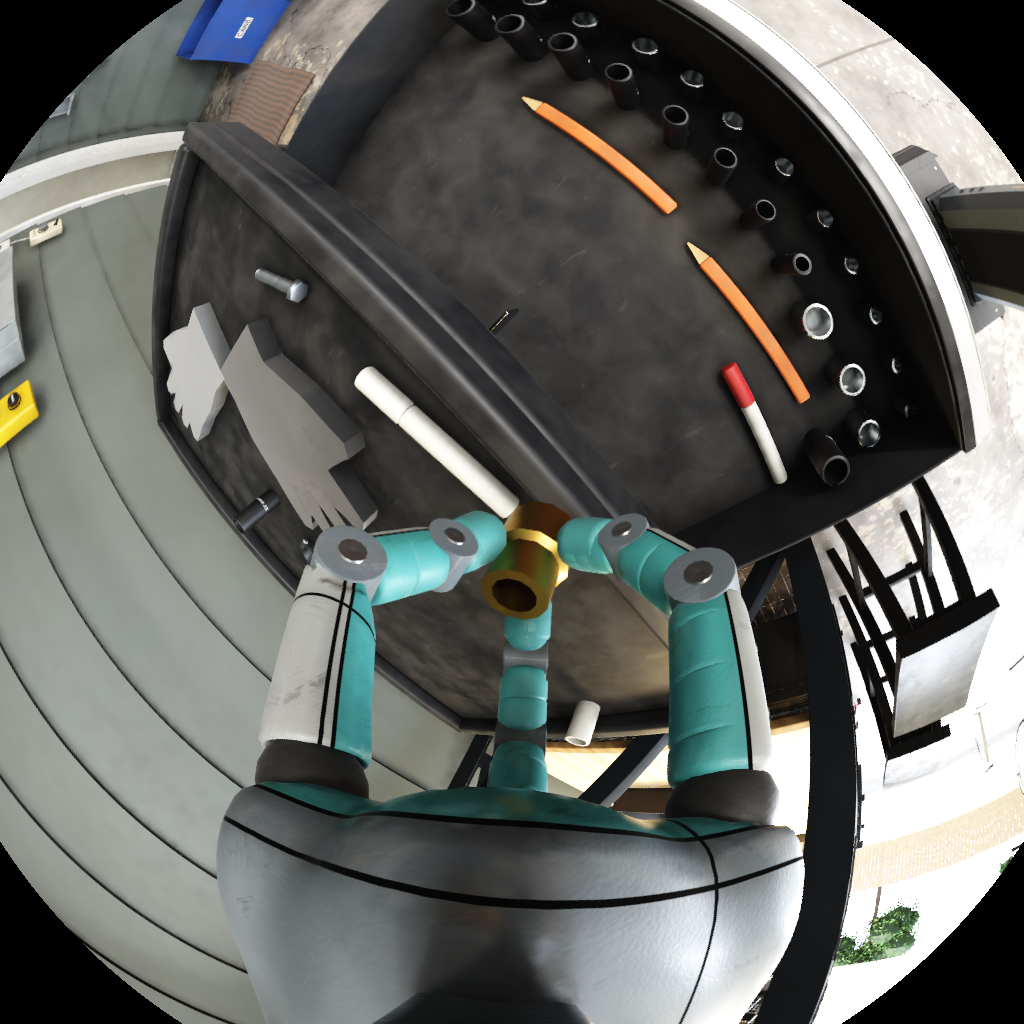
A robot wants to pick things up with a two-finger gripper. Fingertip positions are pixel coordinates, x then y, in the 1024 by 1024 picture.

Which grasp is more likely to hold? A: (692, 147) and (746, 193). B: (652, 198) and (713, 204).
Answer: A

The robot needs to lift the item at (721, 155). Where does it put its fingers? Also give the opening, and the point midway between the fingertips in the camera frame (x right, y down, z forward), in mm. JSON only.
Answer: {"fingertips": [[695, 157], [743, 182]], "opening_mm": 40, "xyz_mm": [154, -255, 155]}

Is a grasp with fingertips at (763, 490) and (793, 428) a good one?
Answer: No

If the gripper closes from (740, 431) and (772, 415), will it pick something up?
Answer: Yes

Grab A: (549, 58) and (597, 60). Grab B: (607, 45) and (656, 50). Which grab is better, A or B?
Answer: A

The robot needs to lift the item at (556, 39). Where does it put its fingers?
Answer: [[547, 67], [597, 52]]

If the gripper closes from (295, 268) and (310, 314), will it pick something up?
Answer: No

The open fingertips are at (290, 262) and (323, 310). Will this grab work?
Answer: No

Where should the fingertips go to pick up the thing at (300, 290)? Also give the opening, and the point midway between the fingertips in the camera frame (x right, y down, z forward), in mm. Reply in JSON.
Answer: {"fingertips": [[303, 270], [303, 310]], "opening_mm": 30, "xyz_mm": [-143, -152, 191]}

